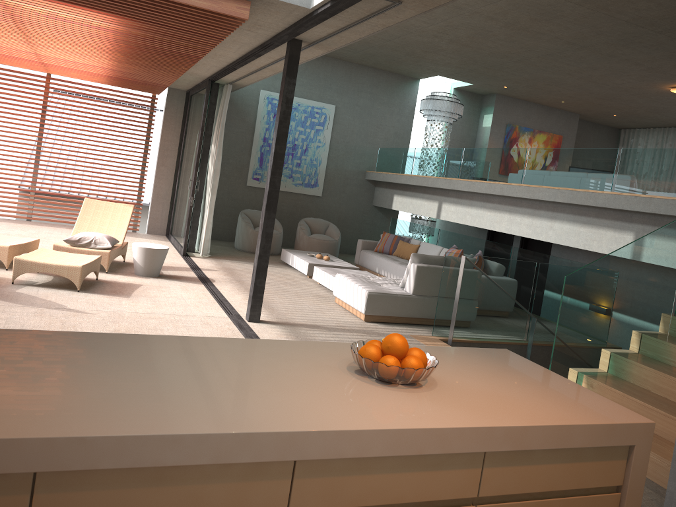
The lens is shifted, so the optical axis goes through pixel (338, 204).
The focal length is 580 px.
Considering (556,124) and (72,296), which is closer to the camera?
(72,296)

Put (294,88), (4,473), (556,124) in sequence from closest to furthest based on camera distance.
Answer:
(4,473) < (294,88) < (556,124)

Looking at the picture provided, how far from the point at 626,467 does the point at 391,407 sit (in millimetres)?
914

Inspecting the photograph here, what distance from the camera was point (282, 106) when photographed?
19.6 ft

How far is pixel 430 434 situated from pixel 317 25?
434 cm

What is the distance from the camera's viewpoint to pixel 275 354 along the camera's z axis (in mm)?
2121

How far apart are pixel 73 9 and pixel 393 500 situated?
17.1ft

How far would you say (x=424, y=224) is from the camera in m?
13.9

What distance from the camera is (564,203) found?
26.6 feet

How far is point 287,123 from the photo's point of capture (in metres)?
6.00

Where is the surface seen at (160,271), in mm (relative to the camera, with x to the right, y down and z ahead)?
(-2354, 888, 7717)

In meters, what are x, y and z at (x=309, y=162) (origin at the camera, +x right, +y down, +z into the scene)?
(-0.62, -0.94, 12.87)

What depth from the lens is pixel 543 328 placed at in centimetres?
731

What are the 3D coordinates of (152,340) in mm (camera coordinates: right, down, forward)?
(-654, 480, 2061)

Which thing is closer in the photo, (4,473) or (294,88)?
(4,473)

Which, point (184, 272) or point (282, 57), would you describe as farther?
point (184, 272)

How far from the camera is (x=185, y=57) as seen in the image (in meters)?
6.94

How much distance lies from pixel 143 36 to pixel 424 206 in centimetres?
679

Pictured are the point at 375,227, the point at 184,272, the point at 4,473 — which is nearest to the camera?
the point at 4,473

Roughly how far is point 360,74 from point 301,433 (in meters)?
12.2

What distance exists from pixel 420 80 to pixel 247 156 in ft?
15.1

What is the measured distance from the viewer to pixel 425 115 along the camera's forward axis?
13867 millimetres

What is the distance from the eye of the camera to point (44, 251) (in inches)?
265
